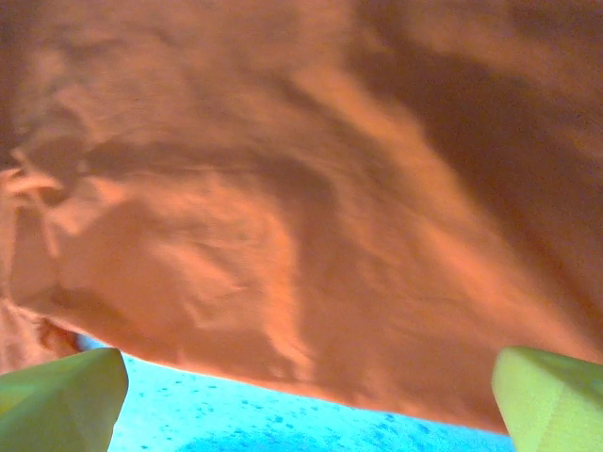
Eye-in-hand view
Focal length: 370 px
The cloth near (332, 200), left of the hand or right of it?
Right.
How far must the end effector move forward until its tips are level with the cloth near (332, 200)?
11.8 cm.
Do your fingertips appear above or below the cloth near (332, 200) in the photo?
Below.
